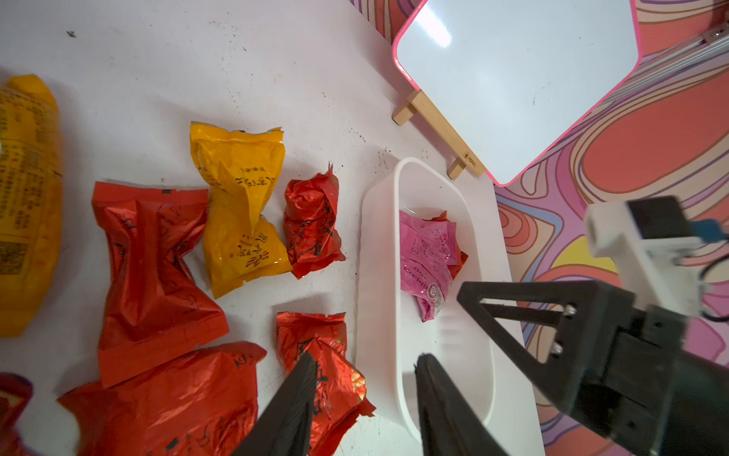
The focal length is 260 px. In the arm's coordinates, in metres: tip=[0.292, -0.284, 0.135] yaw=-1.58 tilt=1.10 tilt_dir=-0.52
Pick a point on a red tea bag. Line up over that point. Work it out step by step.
Red tea bag: pixel (310, 216)
Spot straight below the gripper: (262, 360)
Offset right in the image ≈ 0.022 m
Offset up in the image ≈ 0.099 m
Image right, in the arm's axes = (cos(yaw), sin(yaw)) = (cos(-1.58), sin(-1.58)) = (-0.009, -1.000)
Image up, in the arm's axes = (-sin(yaw), cos(yaw)) = (1.000, -0.009)
Move = offset right * image right + offset up * image up = 0.022 * (-0.009, -1.000) + 0.099 * (1.000, -0.009) = (0.099, -0.023) m
New position = tip + move = (0.292, -0.284) + (0.099, -0.023) = (0.391, -0.307) m
Length of the move = sqrt(0.099^2 + (-0.023)^2) = 0.102 m
Lined up already (within 0.02 m)? 0.102 >= 0.02, so no
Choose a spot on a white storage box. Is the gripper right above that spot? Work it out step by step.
White storage box: pixel (393, 334)
Spot straight below the gripper: (262, 360)
Offset right in the image ≈ 0.089 m
Offset up in the image ≈ 0.015 m
Image right, in the arm's axes = (cos(yaw), sin(yaw)) = (cos(-1.58), sin(-1.58)) = (-0.009, -1.000)
Image up, in the arm's axes = (-sin(yaw), cos(yaw)) = (1.000, -0.009)
Move = offset right * image right + offset up * image up = 0.089 * (-0.009, -1.000) + 0.015 * (1.000, -0.009) = (0.014, -0.089) m
New position = tip + move = (0.292, -0.284) + (0.014, -0.089) = (0.306, -0.373) m
Length of the move = sqrt(0.014^2 + (-0.089)^2) = 0.090 m
Lined up (within 0.02 m)? 0.090 >= 0.02, so no
